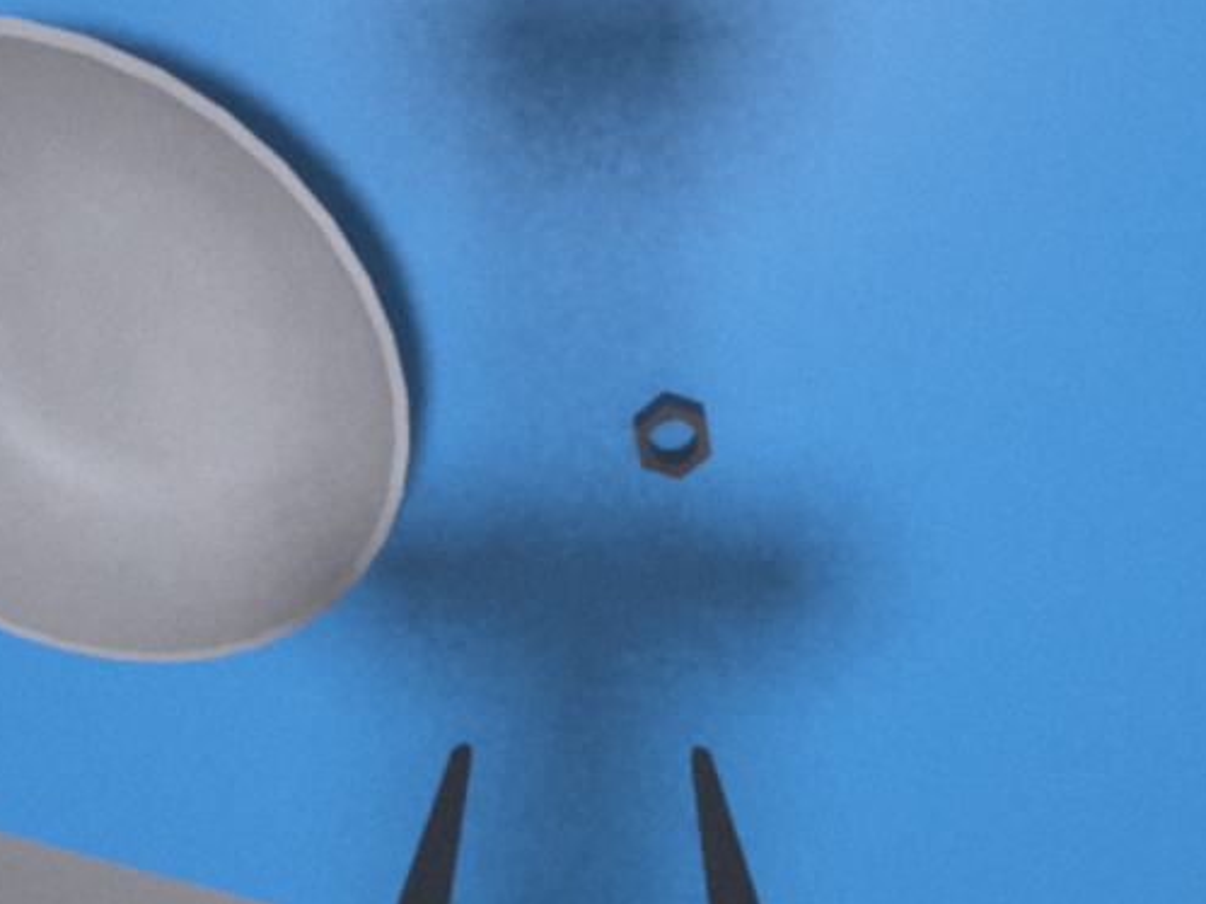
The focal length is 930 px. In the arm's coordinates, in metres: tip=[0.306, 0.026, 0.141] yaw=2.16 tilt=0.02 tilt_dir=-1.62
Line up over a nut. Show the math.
Nut: at (680, 455)
Going straight down, the gripper lands at: (594, 430)
Offset right in the picture ≈ 0.023 m
Offset up in the picture ≈ -0.005 m
Picture right, in the arm's axes = (cos(yaw), sin(yaw)) = (cos(2.16), sin(2.16)) = (-0.556, 0.831)
Picture up, in the arm's axes = (-sin(yaw), cos(yaw)) = (-0.831, -0.556)
Move = offset right × picture right + offset up × picture up = 0.023 × (-0.556, 0.831) + (-0.005) × (-0.831, -0.556) = (-0.009, 0.022) m
Target = tip + move = (0.306, 0.026) + (-0.009, 0.022) = (0.297, 0.048) m
Distance to move = √((-0.009)² + 0.022²) = 0.024 m
Already lined up (within 0.02 m)? 0.024 ≥ 0.02, so no
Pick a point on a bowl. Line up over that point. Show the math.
Bowl: at (93, 346)
Going straight down, the gripper lands at: (594, 430)
Offset right in the picture ≈ -0.130 m
Offset up in the picture ≈ 0.021 m
Picture right, in the arm's axes = (cos(yaw), sin(yaw)) = (cos(2.16), sin(2.16)) = (-0.556, 0.831)
Picture up, in the arm's axes = (-sin(yaw), cos(yaw)) = (-0.831, -0.556)
Move = offset right × picture right + offset up × picture up = -0.130 × (-0.556, 0.831) + 0.021 × (-0.831, -0.556) = (0.055, -0.120) m
Target = tip + move = (0.306, 0.026) + (0.055, -0.120) = (0.361, -0.094) m
Distance to move = √(0.055² + (-0.120)²) = 0.132 m
Already lined up (within 0.02 m)? 0.132 ≥ 0.02, so no
